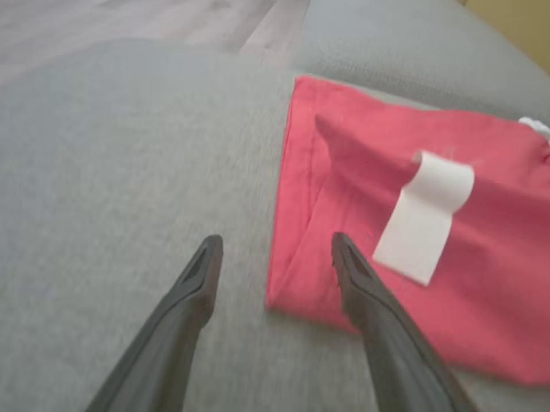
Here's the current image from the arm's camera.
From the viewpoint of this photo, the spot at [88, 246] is 4.6 inches away.
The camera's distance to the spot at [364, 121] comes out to 8.6 inches.
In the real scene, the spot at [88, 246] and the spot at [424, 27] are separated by 26.2 inches, point to point.
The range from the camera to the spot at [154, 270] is 4.4 inches.
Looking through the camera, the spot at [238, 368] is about 3.7 inches away.
